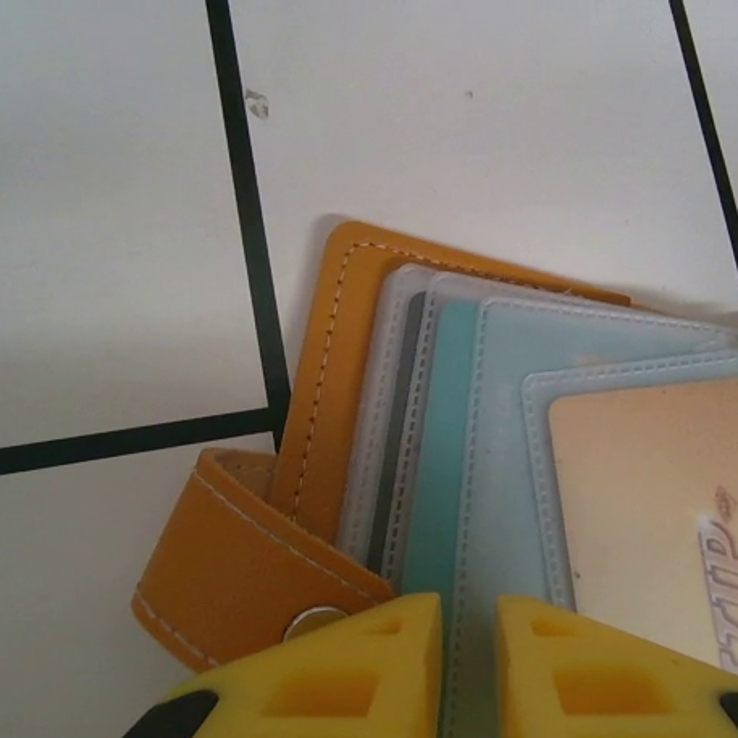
Viewed in portrait after an anticlockwise quarter-turn, does the orange snap strap located at column 238, row 566 lie toward the top or bottom? Answer: bottom
Which way should the orange snap strap located at column 238, row 566 be pushed to move it toward the middle of the photo, right or left? Answer: right
